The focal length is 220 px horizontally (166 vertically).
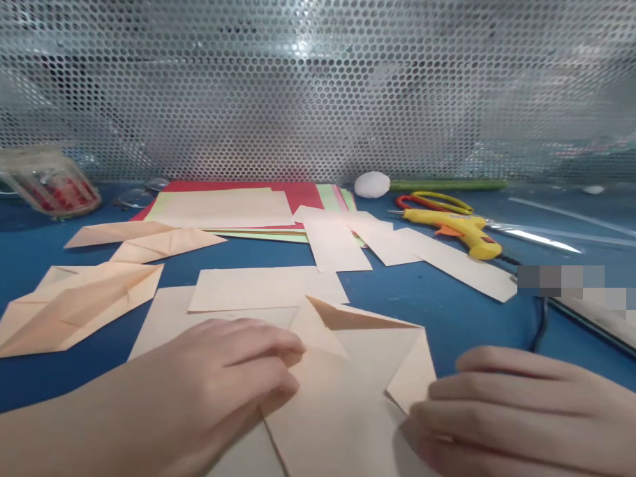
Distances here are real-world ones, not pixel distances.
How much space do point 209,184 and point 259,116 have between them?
0.21m

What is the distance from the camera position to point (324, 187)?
459 mm

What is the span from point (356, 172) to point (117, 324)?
1.856ft

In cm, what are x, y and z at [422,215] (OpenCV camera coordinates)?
(15.2, -4.6, 36.4)

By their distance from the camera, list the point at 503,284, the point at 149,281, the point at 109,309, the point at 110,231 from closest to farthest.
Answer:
the point at 109,309 → the point at 149,281 → the point at 110,231 → the point at 503,284

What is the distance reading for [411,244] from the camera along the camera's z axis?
31.5 cm

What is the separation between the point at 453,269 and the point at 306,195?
264 mm

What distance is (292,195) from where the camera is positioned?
408mm

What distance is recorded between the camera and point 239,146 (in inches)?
18.72

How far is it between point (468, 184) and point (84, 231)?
0.64 m

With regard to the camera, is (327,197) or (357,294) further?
(327,197)

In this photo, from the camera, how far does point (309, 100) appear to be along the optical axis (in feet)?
1.43

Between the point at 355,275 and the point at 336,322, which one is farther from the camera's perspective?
the point at 355,275

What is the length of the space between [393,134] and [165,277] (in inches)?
22.24

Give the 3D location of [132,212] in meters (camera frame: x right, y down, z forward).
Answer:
(-0.300, -0.057, 0.314)

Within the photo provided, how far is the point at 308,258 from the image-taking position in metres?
0.27

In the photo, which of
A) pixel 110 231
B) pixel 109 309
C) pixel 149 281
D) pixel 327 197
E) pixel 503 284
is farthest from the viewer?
pixel 327 197

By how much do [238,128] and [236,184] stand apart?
0.532ft

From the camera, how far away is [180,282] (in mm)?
209

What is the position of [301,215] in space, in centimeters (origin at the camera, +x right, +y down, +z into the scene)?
(-2.6, -4.7, 34.5)

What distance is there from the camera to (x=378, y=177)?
1.355 feet

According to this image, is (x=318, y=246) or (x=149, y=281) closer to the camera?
(x=149, y=281)

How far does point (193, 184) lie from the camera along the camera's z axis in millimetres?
410
